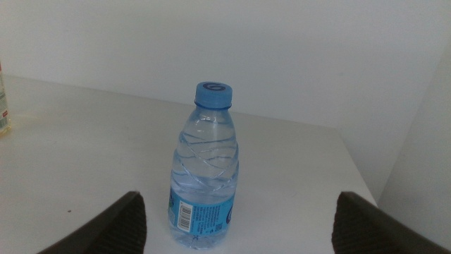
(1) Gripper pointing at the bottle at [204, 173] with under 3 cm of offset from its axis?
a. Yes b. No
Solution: b
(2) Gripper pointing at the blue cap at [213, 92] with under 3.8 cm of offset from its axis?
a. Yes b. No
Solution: a
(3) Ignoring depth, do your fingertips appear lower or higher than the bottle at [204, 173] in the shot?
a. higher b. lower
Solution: b
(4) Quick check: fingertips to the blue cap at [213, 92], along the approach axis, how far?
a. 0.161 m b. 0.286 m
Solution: a
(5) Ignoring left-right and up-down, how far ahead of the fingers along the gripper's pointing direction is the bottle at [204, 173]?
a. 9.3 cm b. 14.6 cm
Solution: b
